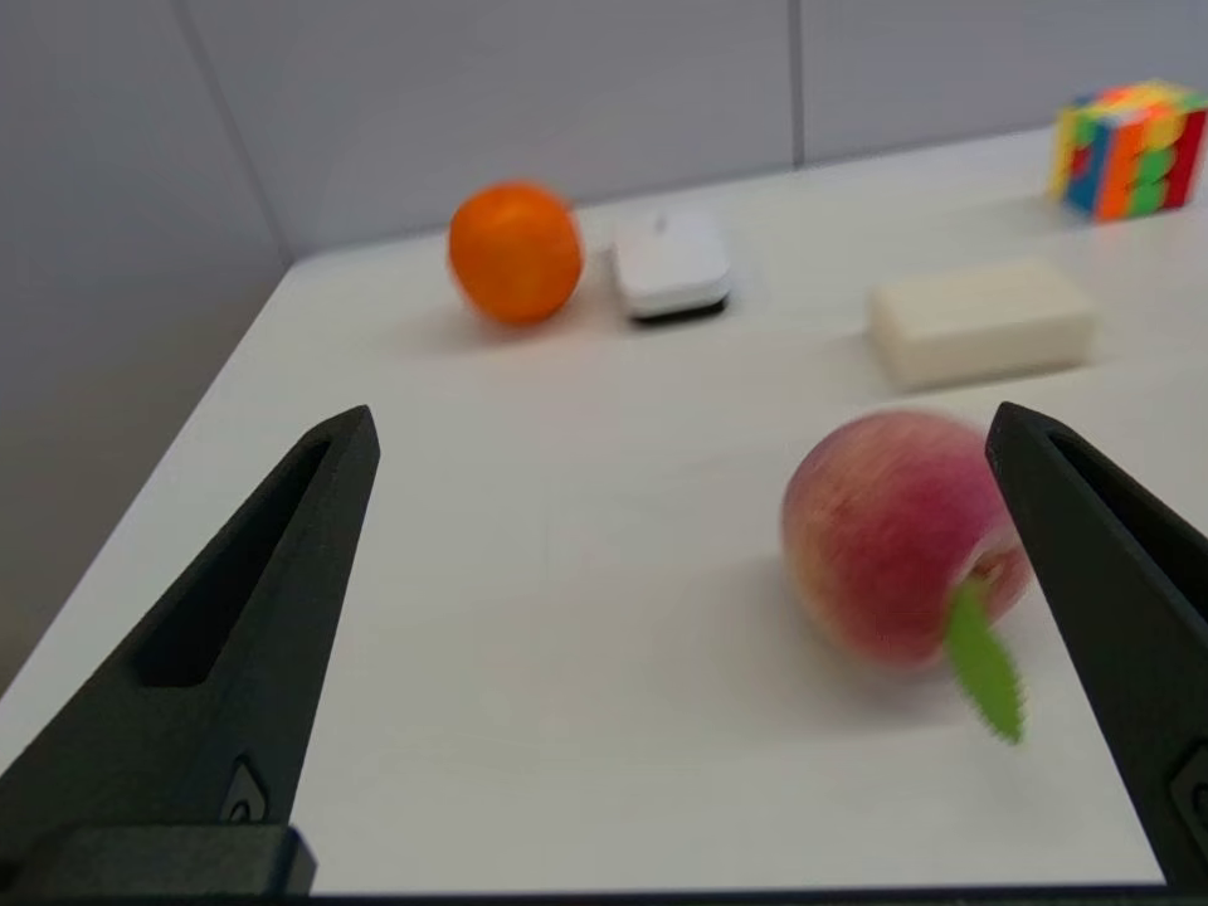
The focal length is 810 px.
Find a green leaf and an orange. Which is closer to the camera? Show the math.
Green leaf: at (980, 658), depth ≈ 20.3 cm
Orange: at (511, 234), depth ≈ 43.3 cm
Compare the depths: 20.3 < 43.3
Closer: green leaf
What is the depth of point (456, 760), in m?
0.250
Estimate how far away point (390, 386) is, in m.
0.444
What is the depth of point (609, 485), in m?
0.344
